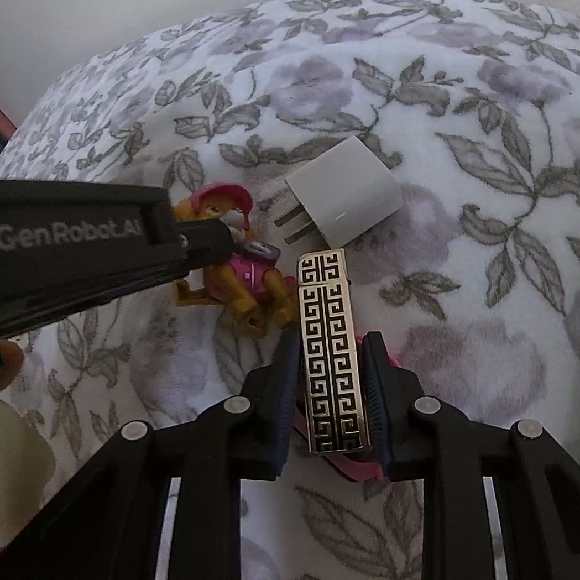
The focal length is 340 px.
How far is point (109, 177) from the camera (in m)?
0.25
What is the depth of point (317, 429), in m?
0.10
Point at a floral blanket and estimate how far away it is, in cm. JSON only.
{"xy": [541, 140], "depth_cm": 16.3}
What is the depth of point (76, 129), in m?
0.32
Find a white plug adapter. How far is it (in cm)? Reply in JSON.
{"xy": [344, 189], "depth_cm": 15.0}
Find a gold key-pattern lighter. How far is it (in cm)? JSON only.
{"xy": [335, 407], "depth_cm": 10.1}
